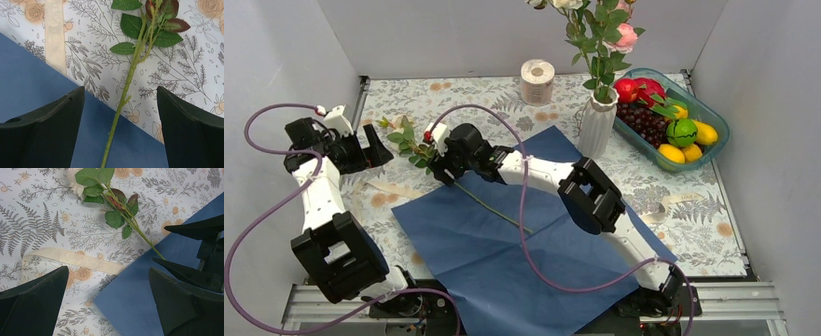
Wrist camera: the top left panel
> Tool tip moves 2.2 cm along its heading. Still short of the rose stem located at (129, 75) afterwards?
Yes
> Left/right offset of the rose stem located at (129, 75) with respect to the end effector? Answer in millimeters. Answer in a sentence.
The horizontal offset in the image from the tool tip to the rose stem located at (129, 75) is 10 mm right.
